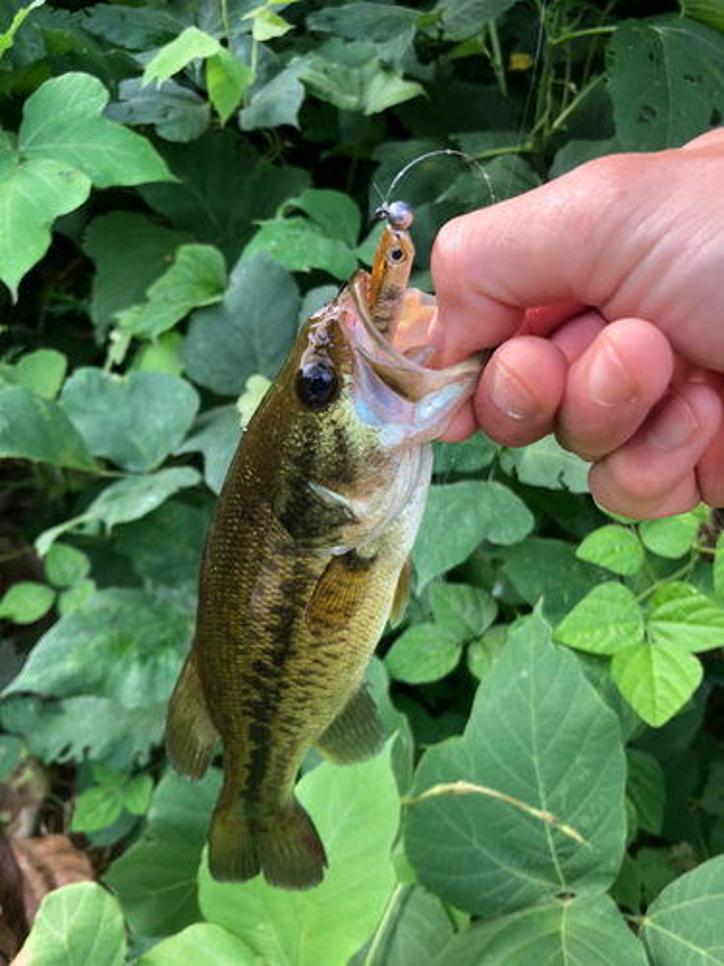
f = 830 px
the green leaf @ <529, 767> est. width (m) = 0.065
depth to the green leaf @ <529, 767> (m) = 0.261
